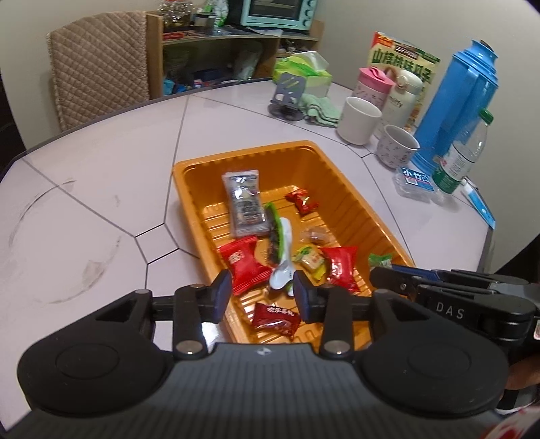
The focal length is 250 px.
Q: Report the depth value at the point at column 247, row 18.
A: 919 millimeters
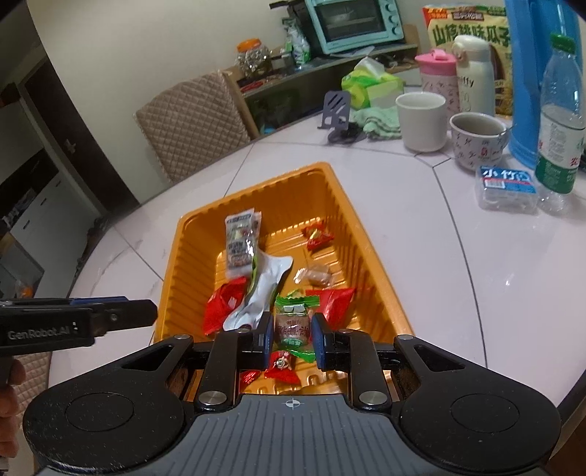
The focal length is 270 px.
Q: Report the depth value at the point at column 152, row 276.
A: 410 millimeters
